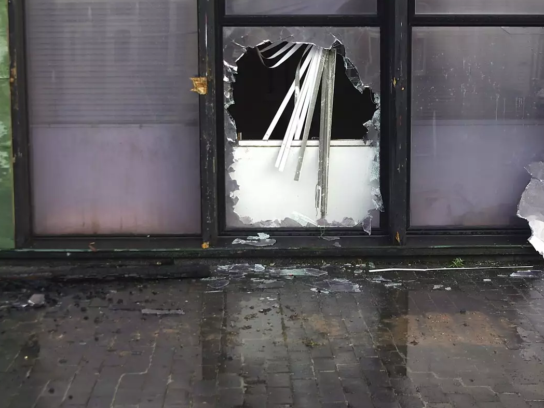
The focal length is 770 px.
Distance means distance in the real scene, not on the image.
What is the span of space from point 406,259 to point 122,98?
3135 millimetres

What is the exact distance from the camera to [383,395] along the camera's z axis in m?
4.58

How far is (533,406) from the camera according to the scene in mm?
4457

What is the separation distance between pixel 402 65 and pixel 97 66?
289cm

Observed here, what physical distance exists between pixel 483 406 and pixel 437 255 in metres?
3.13

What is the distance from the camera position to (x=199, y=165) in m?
7.43

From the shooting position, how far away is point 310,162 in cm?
762

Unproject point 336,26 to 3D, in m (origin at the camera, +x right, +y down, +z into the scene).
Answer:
(0.61, -1.70, 7.37)

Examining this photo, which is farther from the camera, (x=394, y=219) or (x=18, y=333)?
(x=394, y=219)

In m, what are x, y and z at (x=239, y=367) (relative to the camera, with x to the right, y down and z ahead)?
(-0.21, 1.05, 4.98)

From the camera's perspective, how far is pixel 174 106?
7337 mm

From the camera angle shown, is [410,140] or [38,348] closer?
[38,348]

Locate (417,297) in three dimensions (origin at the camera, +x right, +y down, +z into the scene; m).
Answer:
(1.22, 0.78, 6.48)

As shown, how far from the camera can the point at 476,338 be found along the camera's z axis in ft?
18.1

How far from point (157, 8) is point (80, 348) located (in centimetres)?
344

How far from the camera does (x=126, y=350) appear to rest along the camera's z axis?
525cm

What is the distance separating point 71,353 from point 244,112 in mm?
3219

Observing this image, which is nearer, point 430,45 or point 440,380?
point 440,380

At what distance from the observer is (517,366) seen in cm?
501

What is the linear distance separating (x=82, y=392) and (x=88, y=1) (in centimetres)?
404

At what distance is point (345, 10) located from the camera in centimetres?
739
